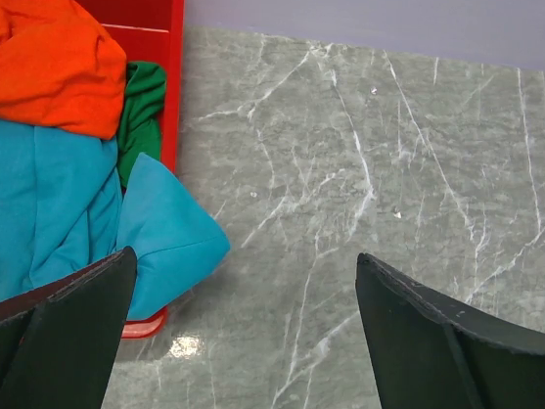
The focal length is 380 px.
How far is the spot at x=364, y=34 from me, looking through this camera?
58.5cm
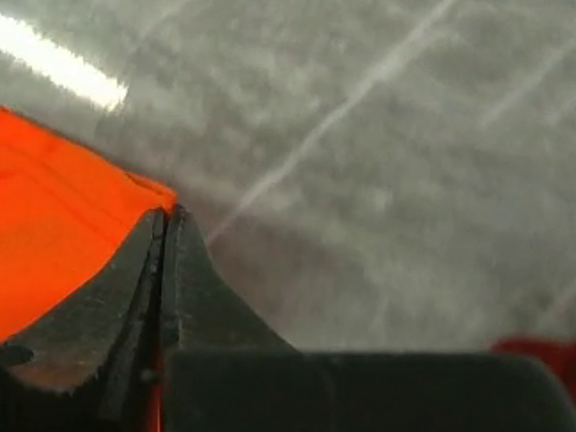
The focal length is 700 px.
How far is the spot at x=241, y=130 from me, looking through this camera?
27.5cm
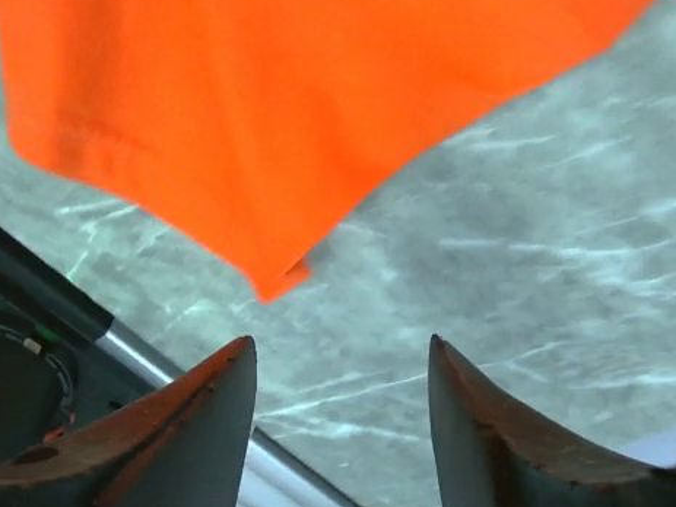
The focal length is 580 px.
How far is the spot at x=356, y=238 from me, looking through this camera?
23.2cm
